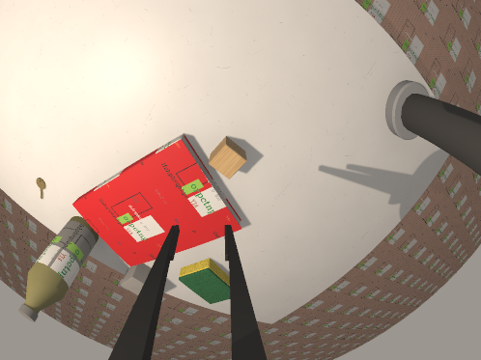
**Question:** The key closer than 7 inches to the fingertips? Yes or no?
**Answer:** no

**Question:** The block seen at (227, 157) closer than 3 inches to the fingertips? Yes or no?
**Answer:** no

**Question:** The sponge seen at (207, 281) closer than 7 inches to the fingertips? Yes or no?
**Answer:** no

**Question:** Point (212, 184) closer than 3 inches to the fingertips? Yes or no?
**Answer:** no

